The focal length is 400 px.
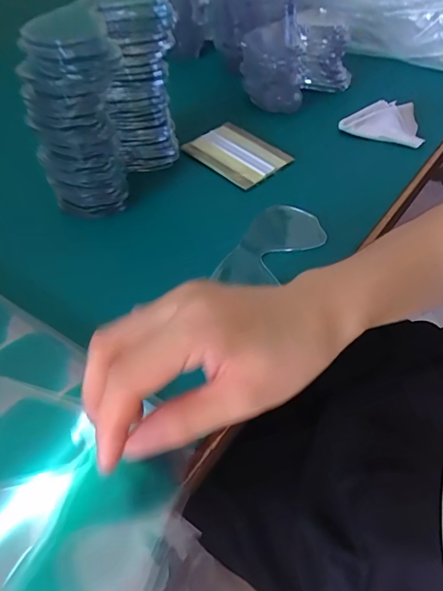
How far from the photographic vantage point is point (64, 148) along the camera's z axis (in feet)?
1.136

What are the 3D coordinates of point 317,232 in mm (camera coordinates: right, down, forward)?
(88, -57, 368)

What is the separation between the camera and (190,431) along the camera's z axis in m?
0.181

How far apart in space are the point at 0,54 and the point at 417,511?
0.466 meters

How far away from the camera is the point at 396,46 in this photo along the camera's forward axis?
0.561 metres

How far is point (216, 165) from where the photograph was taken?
428 millimetres

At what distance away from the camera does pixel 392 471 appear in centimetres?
31.6

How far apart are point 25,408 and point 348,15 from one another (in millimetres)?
637

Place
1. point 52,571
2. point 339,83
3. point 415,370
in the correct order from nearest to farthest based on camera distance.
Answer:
point 52,571 < point 415,370 < point 339,83

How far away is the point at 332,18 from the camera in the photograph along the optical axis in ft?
1.736

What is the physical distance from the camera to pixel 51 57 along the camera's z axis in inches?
11.85

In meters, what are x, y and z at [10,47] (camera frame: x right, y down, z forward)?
(-0.155, -0.182, 0.307)

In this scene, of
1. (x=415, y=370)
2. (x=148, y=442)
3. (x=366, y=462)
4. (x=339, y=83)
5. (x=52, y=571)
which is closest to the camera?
(x=148, y=442)

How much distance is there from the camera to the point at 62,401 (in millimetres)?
260

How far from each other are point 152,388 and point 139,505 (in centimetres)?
9.5

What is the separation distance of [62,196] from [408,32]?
0.519 metres

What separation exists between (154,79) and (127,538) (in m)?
0.370

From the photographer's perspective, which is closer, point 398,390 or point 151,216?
point 398,390

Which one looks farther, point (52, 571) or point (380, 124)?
point (380, 124)

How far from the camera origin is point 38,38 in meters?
0.300

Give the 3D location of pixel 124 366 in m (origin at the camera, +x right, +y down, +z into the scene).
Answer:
(-0.042, 0.031, 0.172)

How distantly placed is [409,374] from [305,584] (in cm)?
21.8

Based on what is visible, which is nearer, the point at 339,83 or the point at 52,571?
the point at 52,571
